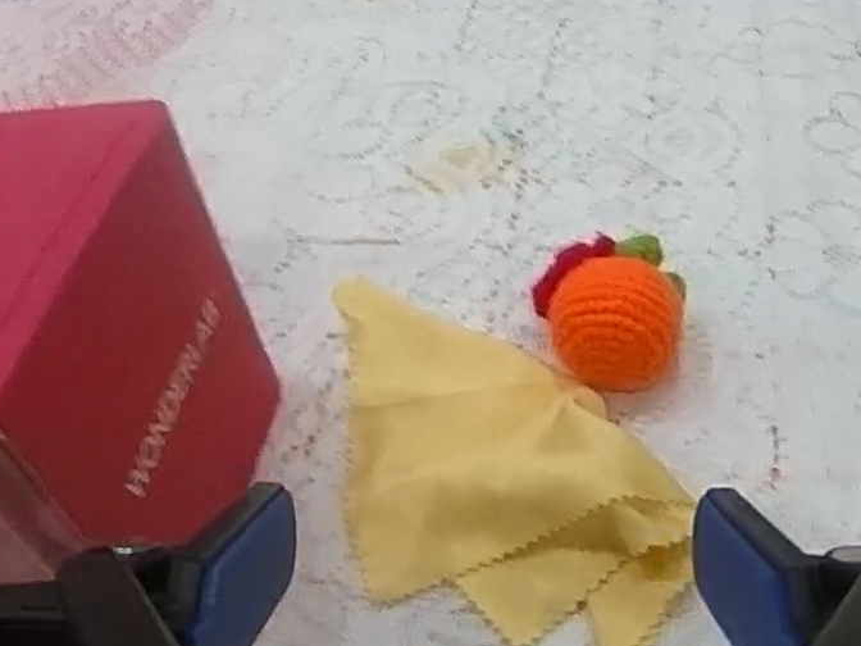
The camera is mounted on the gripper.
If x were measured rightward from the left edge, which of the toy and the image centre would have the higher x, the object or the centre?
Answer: the object
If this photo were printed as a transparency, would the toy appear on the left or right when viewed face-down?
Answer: left
